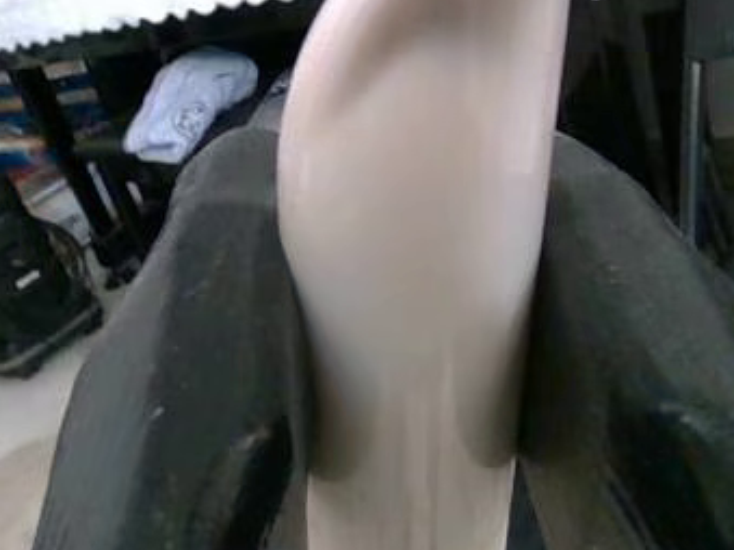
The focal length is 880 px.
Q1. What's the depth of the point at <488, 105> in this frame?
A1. 60 mm

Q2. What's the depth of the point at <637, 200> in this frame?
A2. 78 mm

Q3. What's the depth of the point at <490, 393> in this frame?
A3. 78 mm

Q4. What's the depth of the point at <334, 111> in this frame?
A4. 61 mm

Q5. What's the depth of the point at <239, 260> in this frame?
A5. 68 mm

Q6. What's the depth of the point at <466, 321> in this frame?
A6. 71 mm

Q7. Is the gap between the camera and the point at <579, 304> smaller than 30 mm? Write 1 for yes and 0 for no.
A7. 0

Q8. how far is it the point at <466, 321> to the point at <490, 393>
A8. 10 mm

